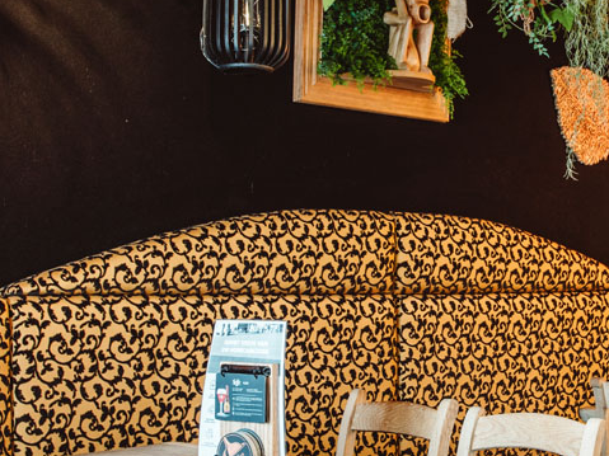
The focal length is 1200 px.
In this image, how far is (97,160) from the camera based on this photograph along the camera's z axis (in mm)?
4144

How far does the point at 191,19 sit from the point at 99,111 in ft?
1.64

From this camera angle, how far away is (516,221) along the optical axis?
544cm

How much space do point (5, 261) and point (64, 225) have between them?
0.74ft

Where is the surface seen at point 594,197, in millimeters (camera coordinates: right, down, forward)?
(1427, -151, 5804)

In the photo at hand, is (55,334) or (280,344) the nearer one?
(280,344)

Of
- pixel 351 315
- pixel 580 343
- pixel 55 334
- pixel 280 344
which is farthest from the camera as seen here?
pixel 580 343

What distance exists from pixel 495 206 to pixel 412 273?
2.62ft

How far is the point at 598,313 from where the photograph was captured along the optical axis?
532 centimetres

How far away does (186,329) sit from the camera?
4.01 m

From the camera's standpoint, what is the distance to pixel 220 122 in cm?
444

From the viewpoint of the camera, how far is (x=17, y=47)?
3966 mm

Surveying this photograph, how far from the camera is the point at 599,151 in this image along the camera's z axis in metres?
5.80

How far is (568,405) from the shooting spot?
16.9 ft

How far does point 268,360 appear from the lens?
269 centimetres

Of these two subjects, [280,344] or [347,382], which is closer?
[280,344]

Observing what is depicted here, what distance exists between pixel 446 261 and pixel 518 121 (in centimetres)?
96

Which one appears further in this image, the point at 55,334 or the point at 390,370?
the point at 390,370

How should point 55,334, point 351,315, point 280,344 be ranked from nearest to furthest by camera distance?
point 280,344 < point 55,334 < point 351,315

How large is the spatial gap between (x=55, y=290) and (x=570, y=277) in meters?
2.54

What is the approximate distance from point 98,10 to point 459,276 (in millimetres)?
1796

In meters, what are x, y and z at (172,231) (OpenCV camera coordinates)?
(-0.45, 0.01, 4.28)

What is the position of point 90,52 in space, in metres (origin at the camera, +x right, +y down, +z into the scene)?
(-0.70, -0.58, 4.13)
